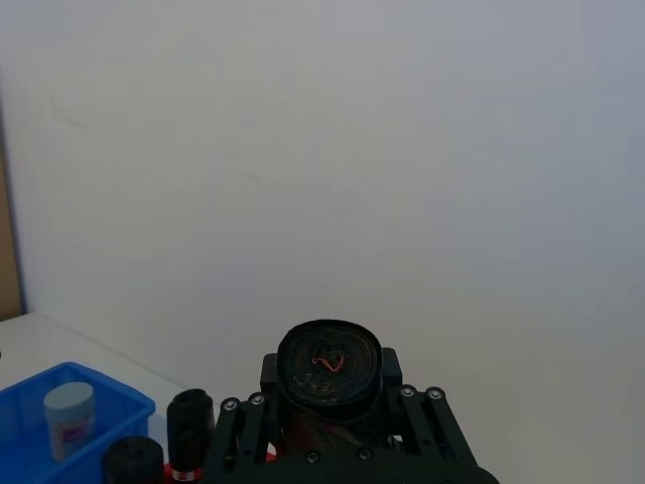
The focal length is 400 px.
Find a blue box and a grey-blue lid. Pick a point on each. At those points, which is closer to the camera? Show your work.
Blue box: pixel (124, 408), depth ≈ 50.8 cm
Grey-blue lid: pixel (71, 400), depth ≈ 46.1 cm
Compare the depths: 46.1 < 50.8
Answer: grey-blue lid
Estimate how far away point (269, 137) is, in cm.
46.1
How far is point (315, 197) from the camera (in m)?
0.448
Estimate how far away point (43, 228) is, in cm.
74.6
